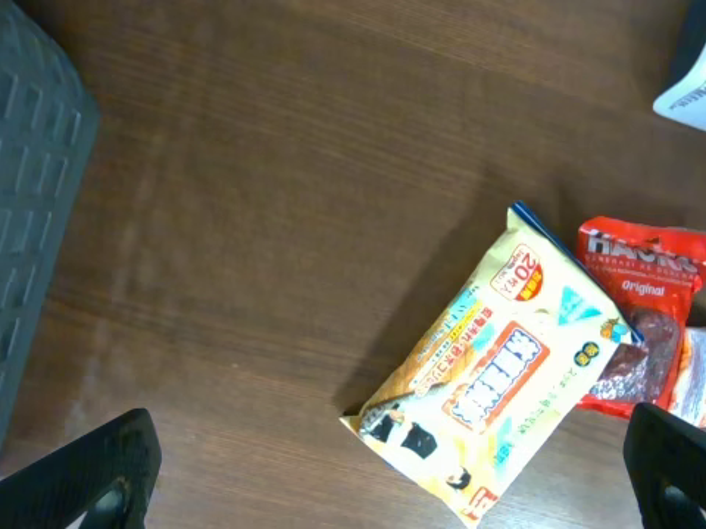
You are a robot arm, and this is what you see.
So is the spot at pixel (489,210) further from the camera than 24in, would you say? No.
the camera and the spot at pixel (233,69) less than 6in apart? No.
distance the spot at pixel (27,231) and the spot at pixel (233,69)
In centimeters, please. 17.9cm.
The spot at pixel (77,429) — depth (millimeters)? 378mm.
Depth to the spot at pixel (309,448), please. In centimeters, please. 37.9cm.
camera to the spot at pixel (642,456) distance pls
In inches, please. 3.4in.
